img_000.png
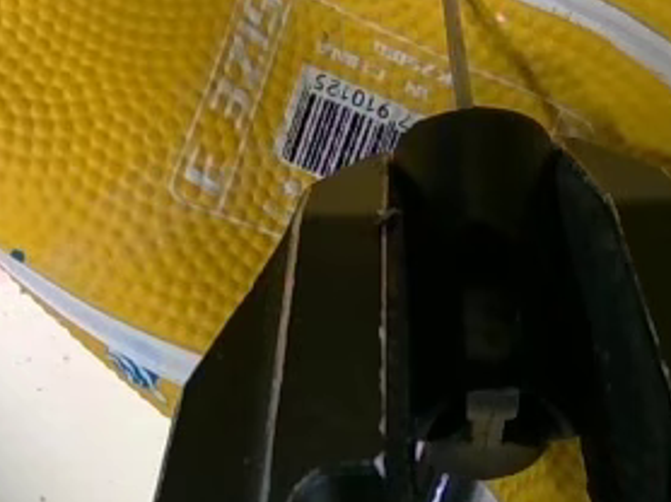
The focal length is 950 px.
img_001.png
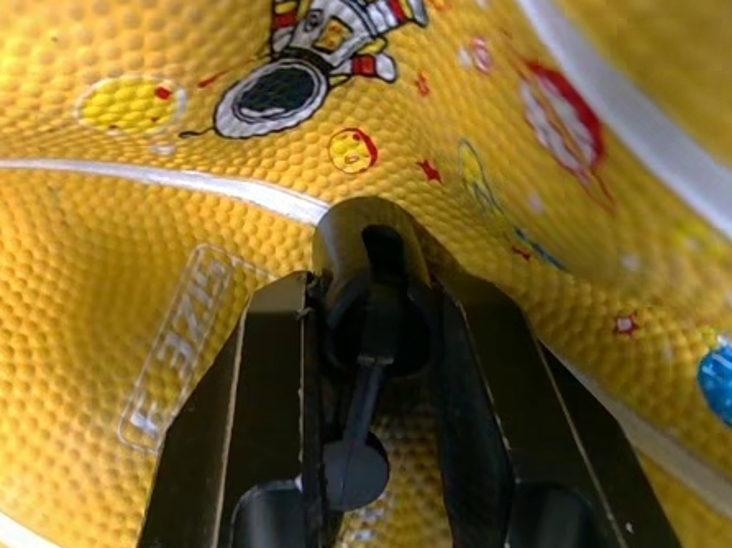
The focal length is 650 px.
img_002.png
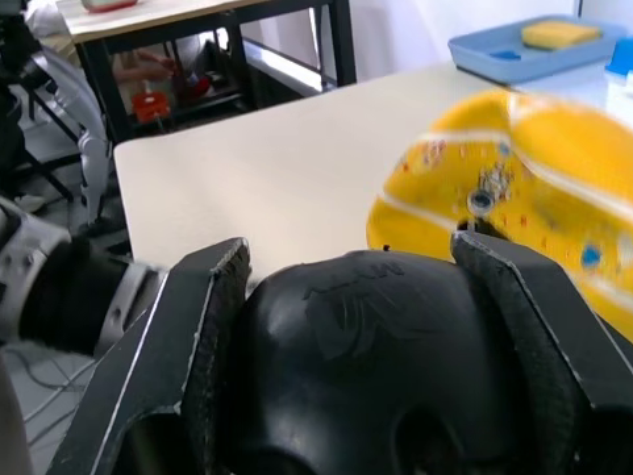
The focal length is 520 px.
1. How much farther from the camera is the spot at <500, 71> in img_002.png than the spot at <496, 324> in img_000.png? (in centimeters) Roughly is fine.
63 centimeters.
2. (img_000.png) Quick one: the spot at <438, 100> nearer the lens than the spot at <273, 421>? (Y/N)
N.
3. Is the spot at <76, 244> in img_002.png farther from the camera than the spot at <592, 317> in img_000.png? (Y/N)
Y.
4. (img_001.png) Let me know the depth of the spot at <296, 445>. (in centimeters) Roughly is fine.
Approx. 6 centimeters.
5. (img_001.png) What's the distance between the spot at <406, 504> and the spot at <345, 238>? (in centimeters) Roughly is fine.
Approx. 4 centimeters.
